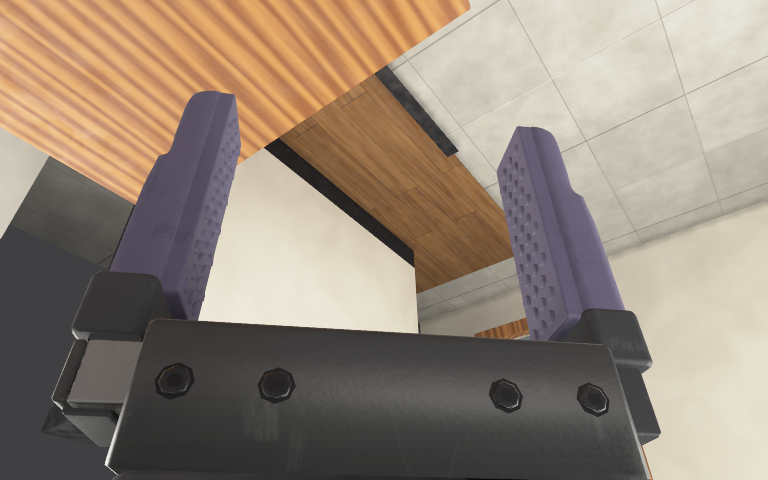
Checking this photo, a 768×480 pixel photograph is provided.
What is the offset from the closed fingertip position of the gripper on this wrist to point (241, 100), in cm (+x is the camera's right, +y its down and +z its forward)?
(-16.6, -13.8, 45.6)

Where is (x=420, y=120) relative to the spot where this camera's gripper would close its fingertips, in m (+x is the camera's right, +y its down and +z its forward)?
(0.154, -0.469, 1.924)

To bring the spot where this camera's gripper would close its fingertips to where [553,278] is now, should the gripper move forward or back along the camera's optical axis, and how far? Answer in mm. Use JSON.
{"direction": "back", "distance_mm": 29}

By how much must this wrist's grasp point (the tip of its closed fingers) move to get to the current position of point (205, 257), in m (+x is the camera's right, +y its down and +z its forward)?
(-0.034, 0.031, -0.027)

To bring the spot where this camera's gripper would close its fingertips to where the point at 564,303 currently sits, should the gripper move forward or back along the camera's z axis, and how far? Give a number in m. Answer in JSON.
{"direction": "back", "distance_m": 0.034}

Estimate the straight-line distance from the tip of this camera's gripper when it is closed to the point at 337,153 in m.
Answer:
2.111

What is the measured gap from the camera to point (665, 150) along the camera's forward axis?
2219 mm

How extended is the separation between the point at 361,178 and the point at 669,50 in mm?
1329

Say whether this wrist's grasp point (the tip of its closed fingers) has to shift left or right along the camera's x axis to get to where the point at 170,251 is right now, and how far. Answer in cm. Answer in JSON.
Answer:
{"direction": "left", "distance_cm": 3.6}

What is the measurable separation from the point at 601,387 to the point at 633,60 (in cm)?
212.1

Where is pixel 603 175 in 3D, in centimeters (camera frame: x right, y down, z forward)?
(104.1, -30.6, 234.1)

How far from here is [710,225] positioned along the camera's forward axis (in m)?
2.596

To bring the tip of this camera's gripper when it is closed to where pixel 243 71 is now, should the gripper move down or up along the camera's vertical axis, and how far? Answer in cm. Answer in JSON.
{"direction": "up", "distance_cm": 16.2}

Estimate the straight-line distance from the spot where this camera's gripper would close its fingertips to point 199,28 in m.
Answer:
0.470

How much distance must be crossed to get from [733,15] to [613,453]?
7.200 ft

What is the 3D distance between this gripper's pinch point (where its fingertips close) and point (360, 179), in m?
2.219

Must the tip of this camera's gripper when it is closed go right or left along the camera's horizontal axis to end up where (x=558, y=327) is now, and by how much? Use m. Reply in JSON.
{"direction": "right", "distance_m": 0.036}

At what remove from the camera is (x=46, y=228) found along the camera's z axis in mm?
2613

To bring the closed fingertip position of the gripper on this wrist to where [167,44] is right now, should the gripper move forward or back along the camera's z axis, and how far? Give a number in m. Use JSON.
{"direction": "forward", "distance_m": 0.399}

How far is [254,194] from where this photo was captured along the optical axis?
1.854 meters
